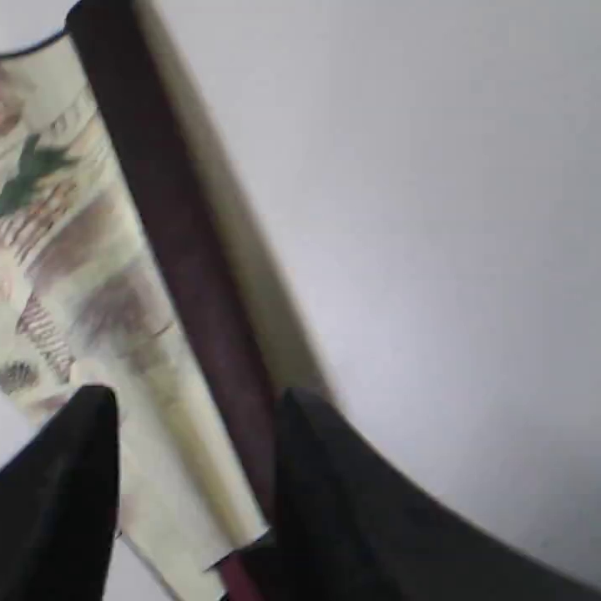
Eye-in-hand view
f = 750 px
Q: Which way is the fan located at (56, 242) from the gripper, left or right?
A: Left
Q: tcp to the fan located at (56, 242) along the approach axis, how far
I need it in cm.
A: Approx. 13.7 cm
